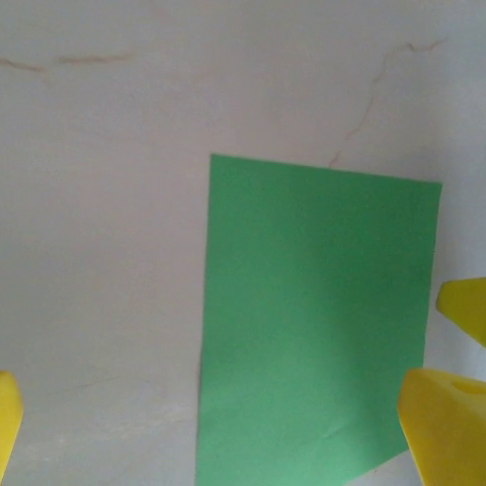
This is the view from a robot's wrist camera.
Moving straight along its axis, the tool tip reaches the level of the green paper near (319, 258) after 4.8 in.
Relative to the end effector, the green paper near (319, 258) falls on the right.
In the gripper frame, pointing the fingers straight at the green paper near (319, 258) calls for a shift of 2.4 in to the right and 1.1 in down.
